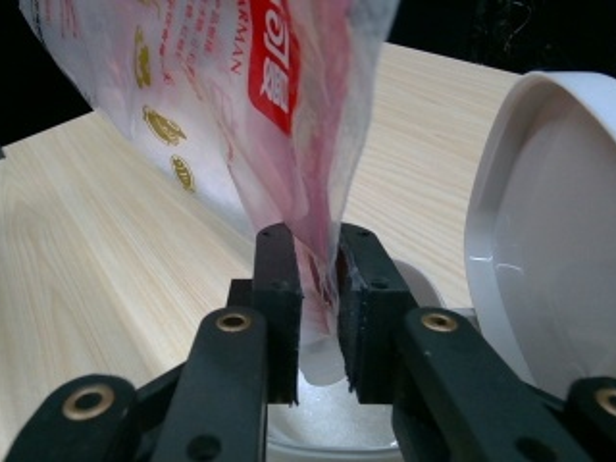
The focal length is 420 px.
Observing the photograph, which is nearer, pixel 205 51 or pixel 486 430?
pixel 486 430

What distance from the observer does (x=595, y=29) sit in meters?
1.515

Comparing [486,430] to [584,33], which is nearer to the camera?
[486,430]

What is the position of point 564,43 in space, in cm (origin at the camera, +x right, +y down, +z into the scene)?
(98.0, -72.0, 166.8)

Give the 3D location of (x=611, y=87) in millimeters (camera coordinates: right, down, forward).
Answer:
(59, -28, 86)

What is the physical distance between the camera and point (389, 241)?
316mm

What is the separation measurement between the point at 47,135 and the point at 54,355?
1.183 ft

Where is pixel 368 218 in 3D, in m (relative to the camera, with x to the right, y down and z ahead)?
(0.047, -0.010, 0.337)

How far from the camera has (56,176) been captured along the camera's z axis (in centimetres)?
43.2

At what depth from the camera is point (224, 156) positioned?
137 millimetres

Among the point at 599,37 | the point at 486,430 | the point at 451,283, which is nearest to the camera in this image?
the point at 486,430

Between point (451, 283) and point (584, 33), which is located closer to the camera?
point (451, 283)

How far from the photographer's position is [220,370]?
2.33 inches

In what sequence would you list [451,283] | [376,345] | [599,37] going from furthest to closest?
[599,37], [451,283], [376,345]

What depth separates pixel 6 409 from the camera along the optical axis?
0.237 metres

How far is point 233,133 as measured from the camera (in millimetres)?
117

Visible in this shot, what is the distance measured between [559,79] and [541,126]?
0.026 metres

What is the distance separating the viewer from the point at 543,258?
0.393ft

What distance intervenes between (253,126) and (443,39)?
1649 mm

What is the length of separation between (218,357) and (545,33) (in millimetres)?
2105

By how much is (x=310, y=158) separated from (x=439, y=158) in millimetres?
332

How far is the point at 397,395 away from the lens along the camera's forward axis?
77mm

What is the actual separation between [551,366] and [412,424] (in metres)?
0.066
